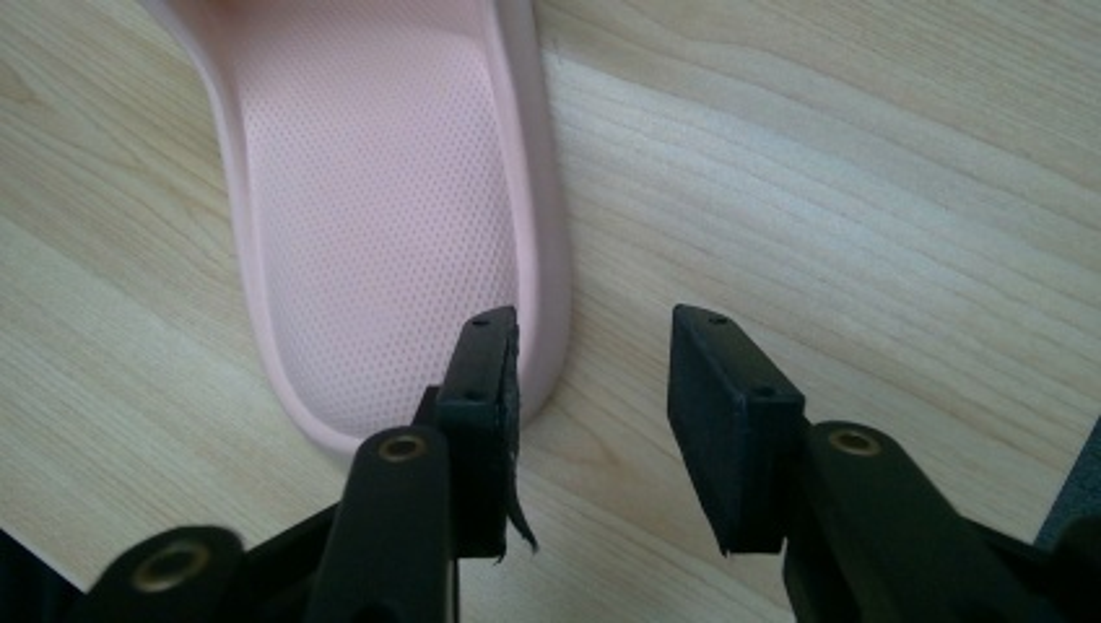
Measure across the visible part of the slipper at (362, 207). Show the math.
Actual size ≈ 8.8 cm
Opposite edges: (234, 229), (554, 175)
Size in the image = sqrt((554 - 234)^2 + (229 - 175)^2) = 325 px
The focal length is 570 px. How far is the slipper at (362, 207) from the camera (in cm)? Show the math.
Depth = focal length * actual size / size in the image = 570 * 8.8 / 325 = 15.4 cm
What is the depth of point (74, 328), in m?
0.18
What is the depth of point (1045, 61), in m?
0.16
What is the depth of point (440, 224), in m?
0.14
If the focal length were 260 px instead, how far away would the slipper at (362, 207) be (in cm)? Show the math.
Depth = focal length * actual size / size in the image = 260 * 8.8 / 325 = 7.0 cm
